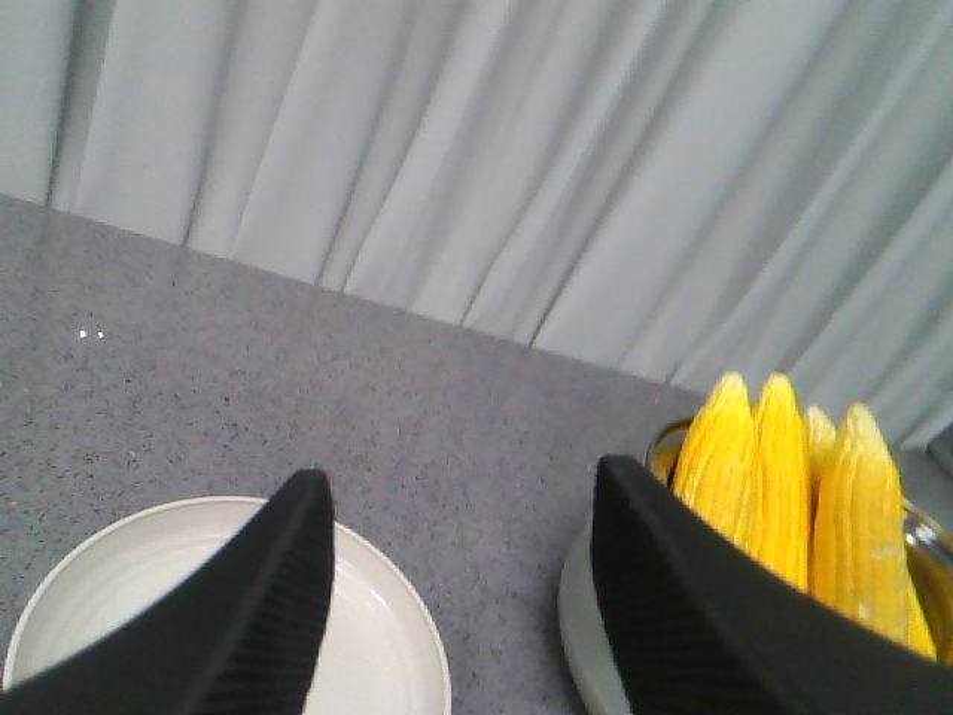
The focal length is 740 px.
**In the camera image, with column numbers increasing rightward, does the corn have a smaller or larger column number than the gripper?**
Larger

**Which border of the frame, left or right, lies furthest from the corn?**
Left

